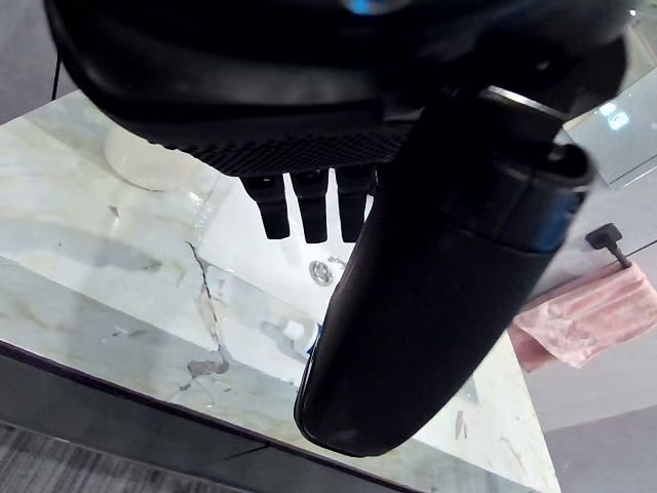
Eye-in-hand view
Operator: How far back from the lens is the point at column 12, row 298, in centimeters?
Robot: Approximately 20.0 centimeters
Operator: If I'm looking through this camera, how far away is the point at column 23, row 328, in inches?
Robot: Approximately 8.3 inches
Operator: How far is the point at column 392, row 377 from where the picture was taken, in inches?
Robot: Approximately 2.5 inches
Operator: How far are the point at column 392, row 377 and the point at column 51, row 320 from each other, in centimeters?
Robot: Approximately 25.4 centimeters
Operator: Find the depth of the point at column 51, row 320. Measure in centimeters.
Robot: Approximately 20.9 centimeters
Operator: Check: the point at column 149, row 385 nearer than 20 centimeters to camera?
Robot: No
